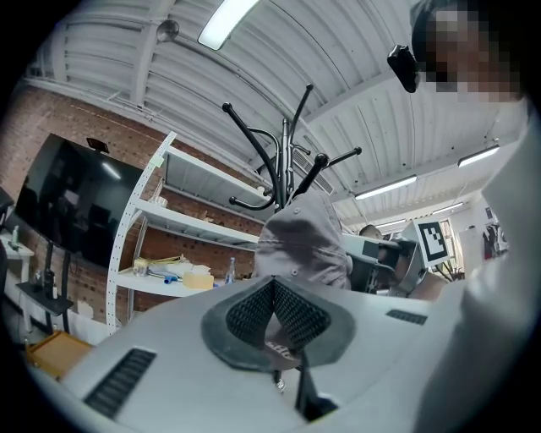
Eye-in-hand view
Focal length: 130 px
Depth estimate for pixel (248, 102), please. ~1228 mm
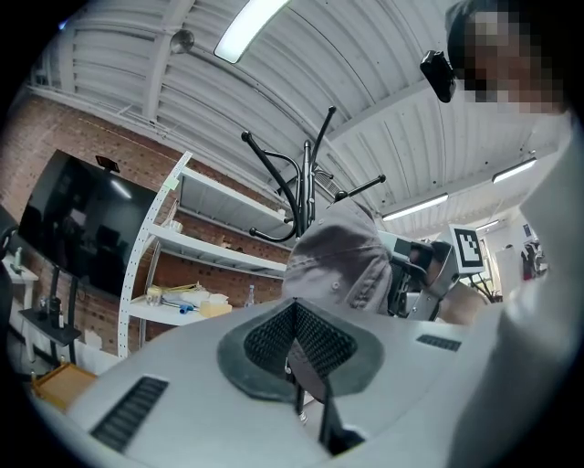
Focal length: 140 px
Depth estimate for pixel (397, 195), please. ~2174 mm
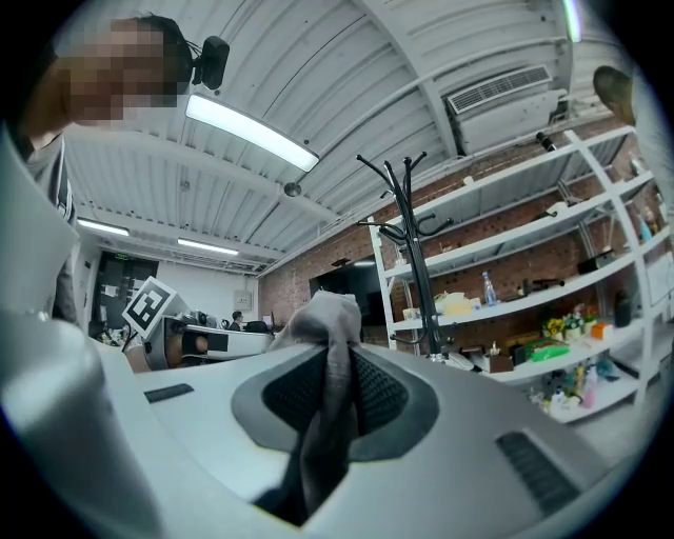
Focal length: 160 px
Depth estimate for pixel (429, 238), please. ~1636 mm
